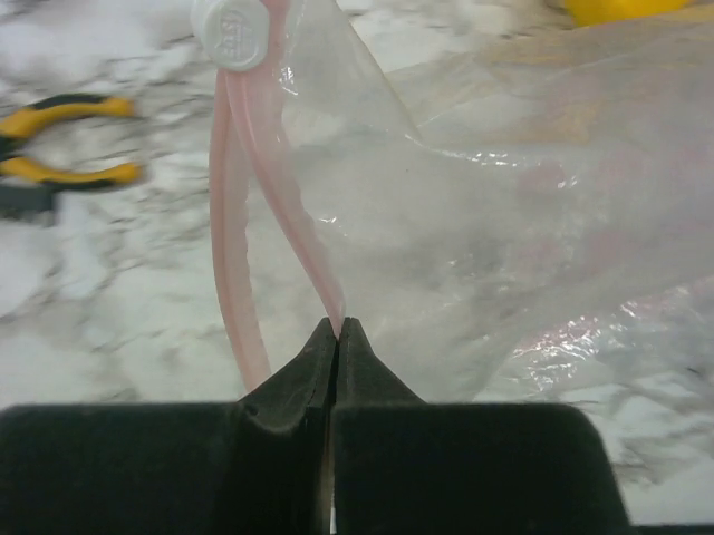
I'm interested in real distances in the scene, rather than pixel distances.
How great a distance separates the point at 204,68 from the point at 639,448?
1.285 feet

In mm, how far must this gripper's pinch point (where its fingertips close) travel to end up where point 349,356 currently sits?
45

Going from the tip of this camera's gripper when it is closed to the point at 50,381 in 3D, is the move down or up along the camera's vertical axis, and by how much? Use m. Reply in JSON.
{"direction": "down", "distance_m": 0.059}

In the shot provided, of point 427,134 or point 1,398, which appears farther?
point 1,398

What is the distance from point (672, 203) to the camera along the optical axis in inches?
10.95

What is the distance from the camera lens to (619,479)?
0.315 metres

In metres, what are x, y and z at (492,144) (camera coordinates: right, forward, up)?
(0.083, 0.273, 0.078)

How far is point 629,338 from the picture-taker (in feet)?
0.973

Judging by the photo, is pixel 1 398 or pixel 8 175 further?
pixel 1 398

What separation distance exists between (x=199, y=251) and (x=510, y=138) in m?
0.211

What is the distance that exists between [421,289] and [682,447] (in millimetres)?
224

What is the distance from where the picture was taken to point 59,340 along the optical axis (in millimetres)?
297

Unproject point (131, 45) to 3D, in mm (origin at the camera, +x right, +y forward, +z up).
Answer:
(-140, 264, 137)

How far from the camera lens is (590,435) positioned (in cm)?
3.3

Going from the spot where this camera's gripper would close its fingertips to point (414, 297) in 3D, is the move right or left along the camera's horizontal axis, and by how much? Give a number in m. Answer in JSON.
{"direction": "right", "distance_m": 0.042}

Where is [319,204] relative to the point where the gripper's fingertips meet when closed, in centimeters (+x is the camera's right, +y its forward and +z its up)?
(-2.0, 13.1, 6.1)

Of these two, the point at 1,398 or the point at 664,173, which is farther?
the point at 1,398

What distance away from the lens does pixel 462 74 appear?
26.7 cm

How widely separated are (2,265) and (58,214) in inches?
2.11

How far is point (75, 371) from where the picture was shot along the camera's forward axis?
30.1 centimetres

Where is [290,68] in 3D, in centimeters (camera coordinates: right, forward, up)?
(-4.2, 26.3, 12.2)

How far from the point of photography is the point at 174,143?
0.900ft

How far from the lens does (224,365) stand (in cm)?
30.0

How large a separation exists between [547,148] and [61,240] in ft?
1.042
